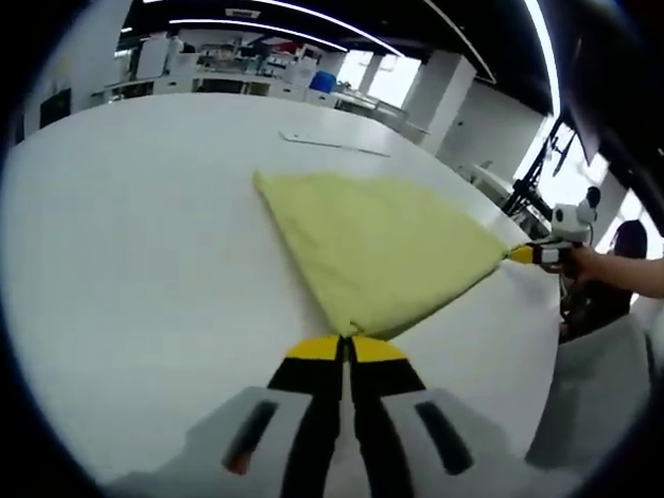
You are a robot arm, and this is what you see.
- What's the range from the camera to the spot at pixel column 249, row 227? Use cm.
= 19.1
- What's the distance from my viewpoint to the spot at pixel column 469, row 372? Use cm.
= 14.1
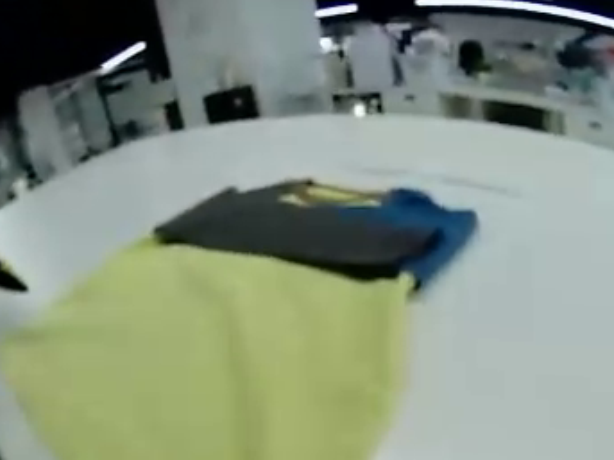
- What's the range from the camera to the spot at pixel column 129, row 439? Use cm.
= 17.2
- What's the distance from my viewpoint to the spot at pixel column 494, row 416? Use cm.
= 16.2
